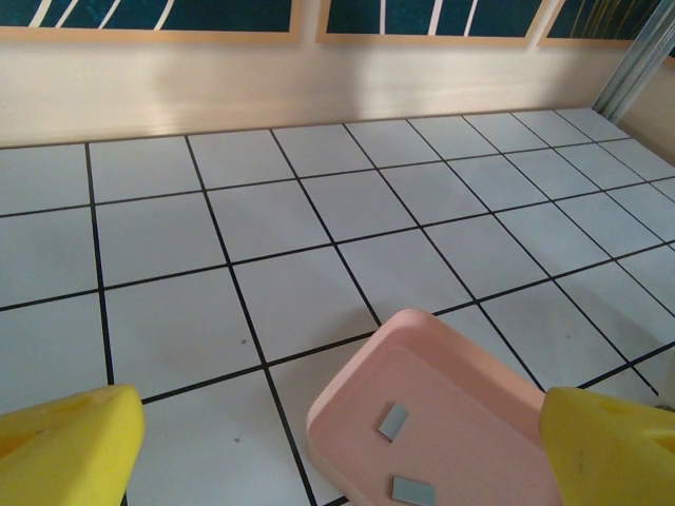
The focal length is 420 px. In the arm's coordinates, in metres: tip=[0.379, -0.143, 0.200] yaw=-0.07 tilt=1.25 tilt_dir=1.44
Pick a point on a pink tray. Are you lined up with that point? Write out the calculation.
Pink tray: pixel (464, 348)
Spot straight below the gripper: below the picture
Error right in the picture ≈ 0.120 m
Error up in the picture ≈ 0.124 m
Picture right, in the arm's axes = (cos(yaw), sin(yaw)) = (cos(-0.07), sin(-0.07)) = (0.998, -0.070)
Picture up, in the arm's axes = (-sin(yaw), cos(yaw)) = (0.070, 0.998)
Move = error right × picture right + error up × picture up = 0.120 × (0.998, -0.070) + 0.124 × (0.070, 0.998) = (0.128, 0.115) m
Target = tip + move = (0.379, -0.143) + (0.128, 0.115) = (0.507, -0.028) m
Distance to move = √(0.128² + 0.115²) = 0.172 m
Lined up (within 0.02 m)? 0.172 ≥ 0.02, so no
